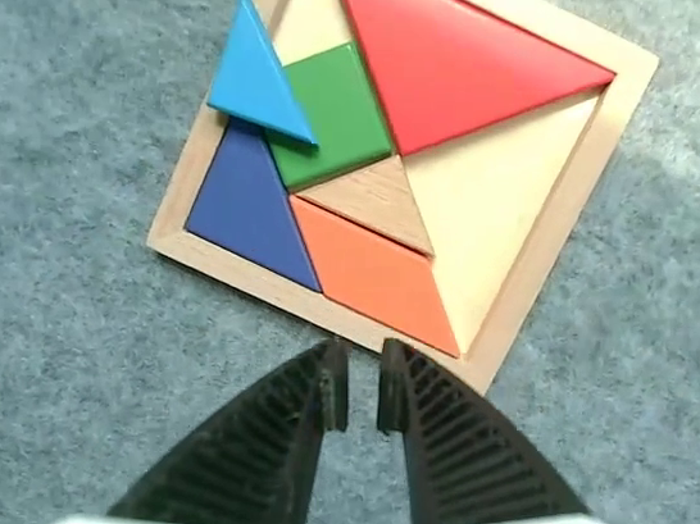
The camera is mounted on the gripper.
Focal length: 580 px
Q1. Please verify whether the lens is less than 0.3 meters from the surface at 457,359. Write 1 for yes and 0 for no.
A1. 1

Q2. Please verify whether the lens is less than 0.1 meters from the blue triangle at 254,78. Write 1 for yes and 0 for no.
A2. 0

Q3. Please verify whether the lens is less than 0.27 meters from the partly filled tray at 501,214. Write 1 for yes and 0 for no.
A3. 1

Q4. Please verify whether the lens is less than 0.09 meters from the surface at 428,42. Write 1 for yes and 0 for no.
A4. 0

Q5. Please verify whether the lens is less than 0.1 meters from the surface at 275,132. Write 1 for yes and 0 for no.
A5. 0

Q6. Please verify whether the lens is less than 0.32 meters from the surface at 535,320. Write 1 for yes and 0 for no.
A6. 1

